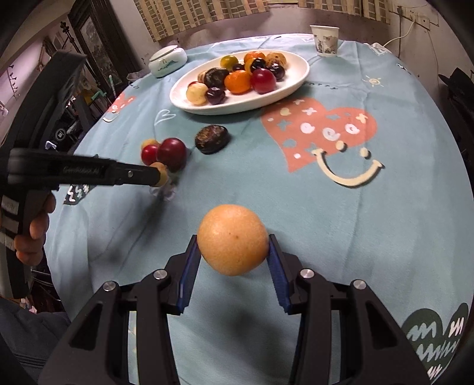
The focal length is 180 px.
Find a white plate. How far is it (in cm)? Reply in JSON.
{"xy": [298, 67], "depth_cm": 25.3}
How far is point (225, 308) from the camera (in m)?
0.125
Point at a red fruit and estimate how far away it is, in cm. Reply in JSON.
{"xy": [262, 80], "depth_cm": 22.8}
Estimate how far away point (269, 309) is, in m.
0.118
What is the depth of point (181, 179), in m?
0.210
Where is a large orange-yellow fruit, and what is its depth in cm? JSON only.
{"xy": [233, 237], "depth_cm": 9.6}
